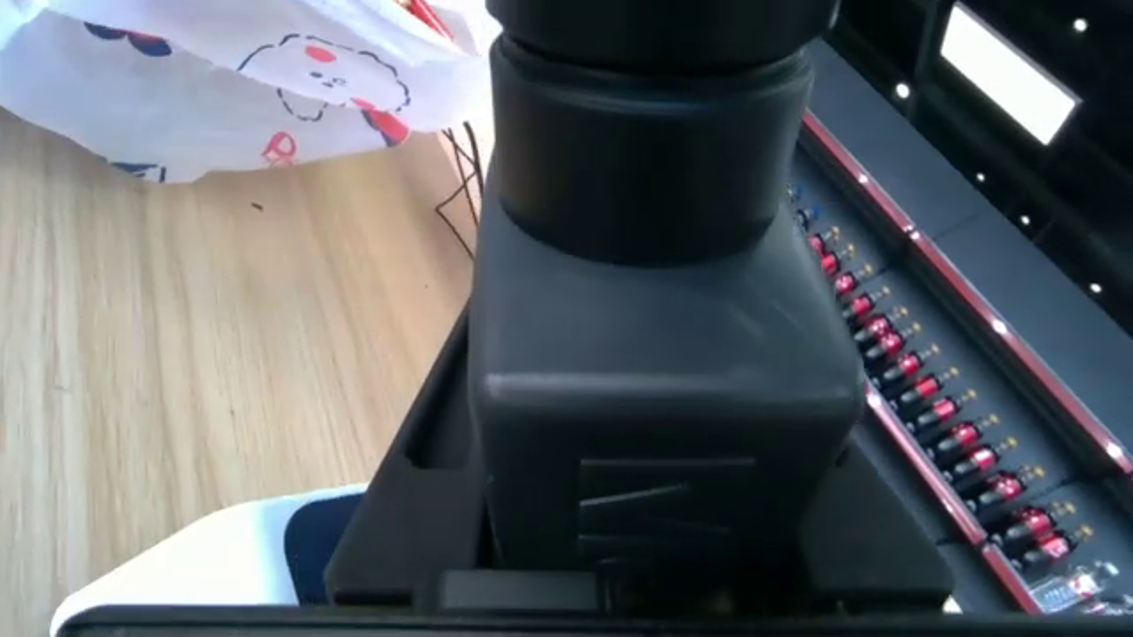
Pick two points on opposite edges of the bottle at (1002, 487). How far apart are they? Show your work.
Actual size ≈ 20.8 cm
Opposite edges: (966, 505), (1039, 469)
Apparent size = √((1039 - 966)² + (505 - 469)²) = 81 px
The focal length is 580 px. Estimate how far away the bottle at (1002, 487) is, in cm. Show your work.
Distance = focal length · actual size / apparent size = 580 · 20.8 / 81 = 148.9 cm
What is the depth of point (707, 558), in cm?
7.1
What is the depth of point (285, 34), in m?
0.202
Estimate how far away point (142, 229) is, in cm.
21.9
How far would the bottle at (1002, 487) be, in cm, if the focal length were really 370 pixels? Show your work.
Distance = focal length · actual size / apparent size = 370 · 20.8 / 81 = 95.0 cm
